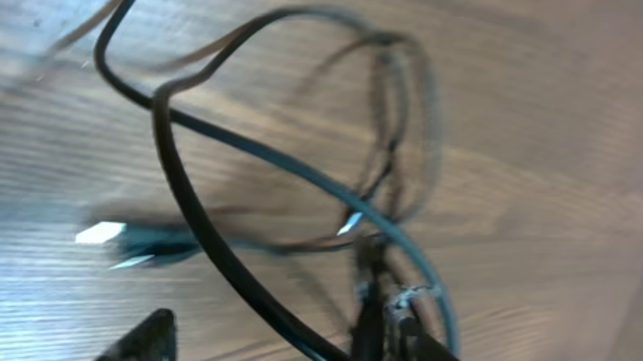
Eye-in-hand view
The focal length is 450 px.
Is the gap between the camera and point (83, 21) smaller than 4 inches?
Options: No | Yes
No
Is the gap between the camera and point (624, 217) smaller than 10 inches?
Options: No | Yes
No
Is the gap between the camera and point (127, 280) smaller than 4.9 inches?
Options: No | Yes
No
